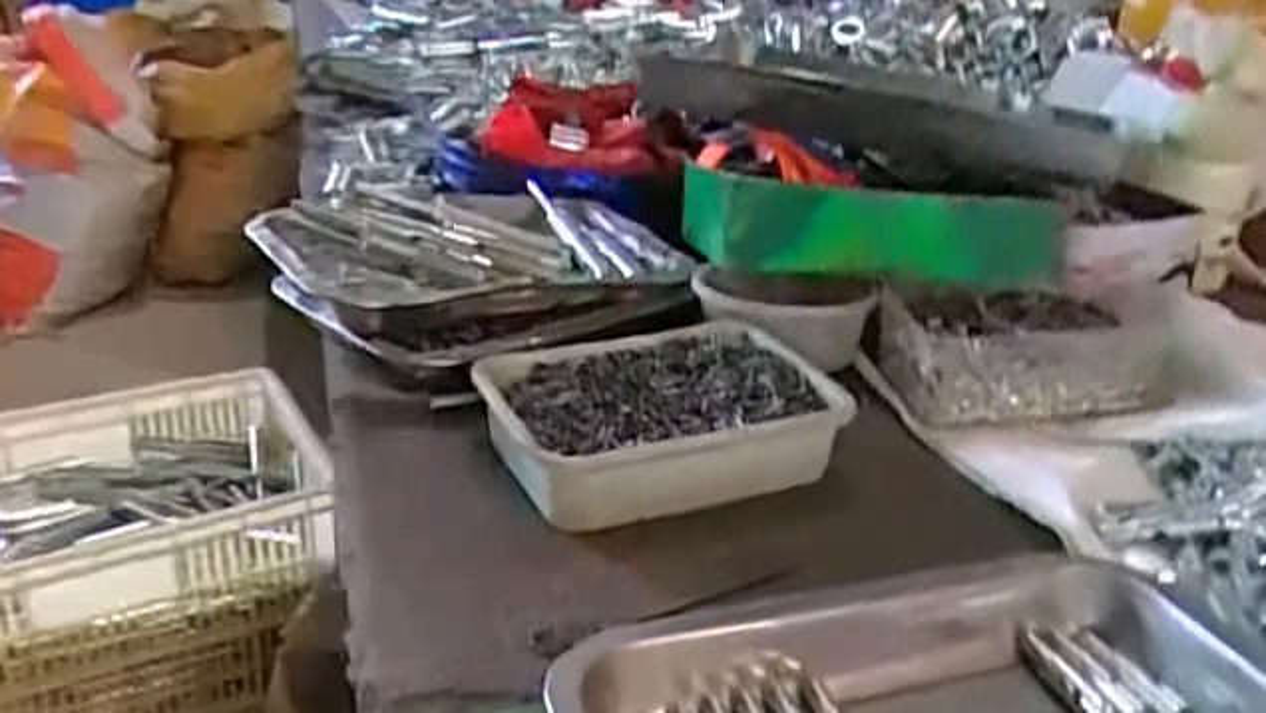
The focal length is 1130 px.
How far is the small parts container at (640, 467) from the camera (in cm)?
60.3
